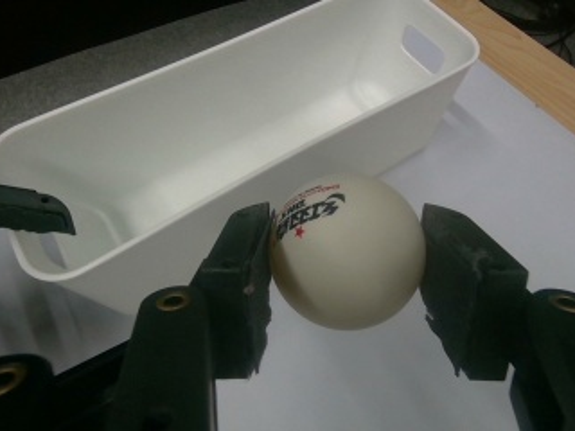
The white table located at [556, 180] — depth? 300 mm
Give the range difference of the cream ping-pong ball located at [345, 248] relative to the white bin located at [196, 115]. -196 mm
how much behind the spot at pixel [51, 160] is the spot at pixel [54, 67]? 980 mm
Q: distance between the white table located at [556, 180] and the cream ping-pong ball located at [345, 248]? 306 mm
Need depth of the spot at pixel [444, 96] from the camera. 246 mm
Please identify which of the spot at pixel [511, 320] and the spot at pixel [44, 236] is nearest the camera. The spot at pixel [511, 320]
